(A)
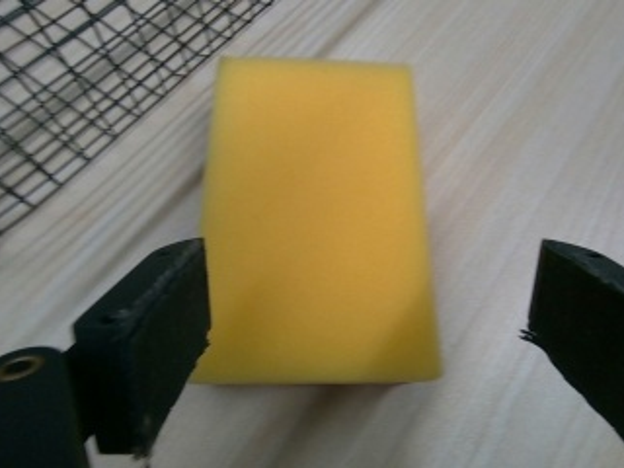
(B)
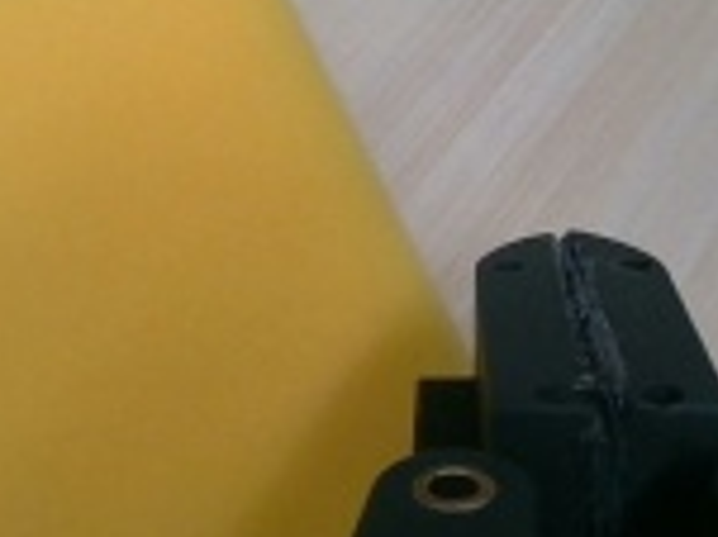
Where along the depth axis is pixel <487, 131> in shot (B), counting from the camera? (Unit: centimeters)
16.2 cm.
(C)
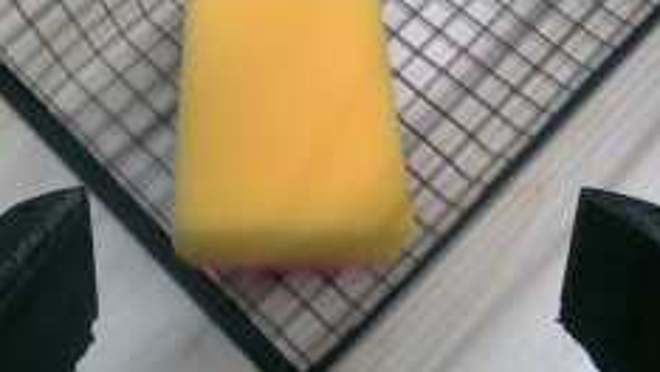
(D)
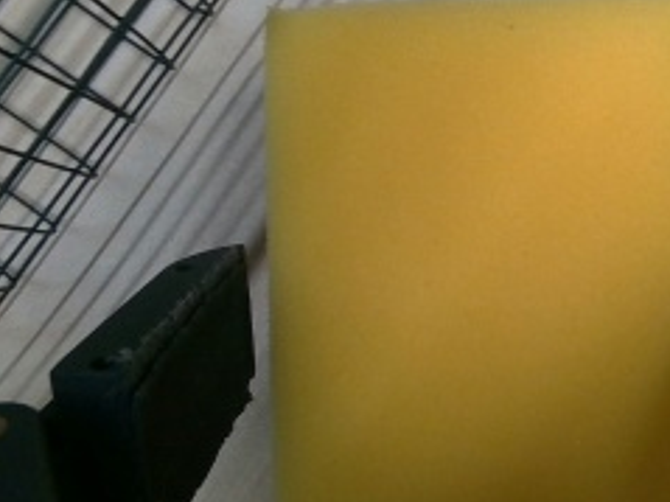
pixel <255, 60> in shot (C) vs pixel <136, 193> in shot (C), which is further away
Pixel <136, 193> in shot (C).
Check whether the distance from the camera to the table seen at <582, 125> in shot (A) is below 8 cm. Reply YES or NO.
NO.
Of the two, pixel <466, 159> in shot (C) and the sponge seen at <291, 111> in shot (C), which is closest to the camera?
The sponge seen at <291, 111> in shot (C).
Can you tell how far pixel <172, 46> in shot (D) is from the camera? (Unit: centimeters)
12.9 cm.
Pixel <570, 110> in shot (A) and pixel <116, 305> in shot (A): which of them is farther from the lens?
Pixel <570, 110> in shot (A).
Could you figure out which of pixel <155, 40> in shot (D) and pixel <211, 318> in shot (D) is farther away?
Pixel <155, 40> in shot (D).
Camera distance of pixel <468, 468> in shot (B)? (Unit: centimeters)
7.5 cm.
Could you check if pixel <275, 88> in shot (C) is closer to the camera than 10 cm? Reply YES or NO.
NO.
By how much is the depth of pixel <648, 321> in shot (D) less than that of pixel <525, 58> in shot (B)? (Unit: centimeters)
9.4 cm.
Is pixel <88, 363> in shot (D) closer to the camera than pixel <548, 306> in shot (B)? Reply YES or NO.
YES.
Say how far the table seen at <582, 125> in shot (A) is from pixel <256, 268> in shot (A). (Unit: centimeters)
15.7 cm.
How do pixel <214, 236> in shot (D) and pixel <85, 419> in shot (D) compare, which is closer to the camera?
Pixel <85, 419> in shot (D).
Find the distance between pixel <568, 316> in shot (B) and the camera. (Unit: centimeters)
9.1 cm.
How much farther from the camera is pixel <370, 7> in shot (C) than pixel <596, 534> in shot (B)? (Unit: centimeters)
13.5 cm.
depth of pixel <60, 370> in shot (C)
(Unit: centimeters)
7.8 cm.
